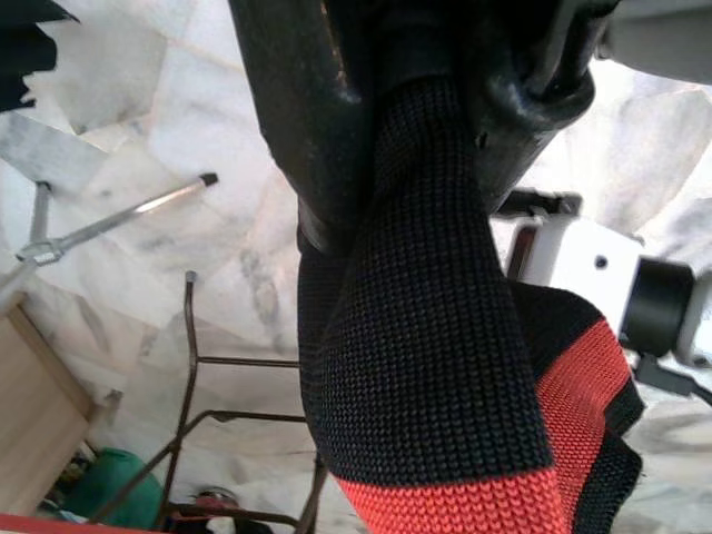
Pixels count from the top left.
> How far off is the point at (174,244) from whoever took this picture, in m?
1.101 m.
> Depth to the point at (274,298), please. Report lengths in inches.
46.1 in.
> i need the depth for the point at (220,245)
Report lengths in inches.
42.7 in.
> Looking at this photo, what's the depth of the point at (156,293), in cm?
121.4 cm.
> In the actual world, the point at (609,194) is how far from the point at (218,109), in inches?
31.3 in.
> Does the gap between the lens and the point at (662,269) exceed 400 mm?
No.
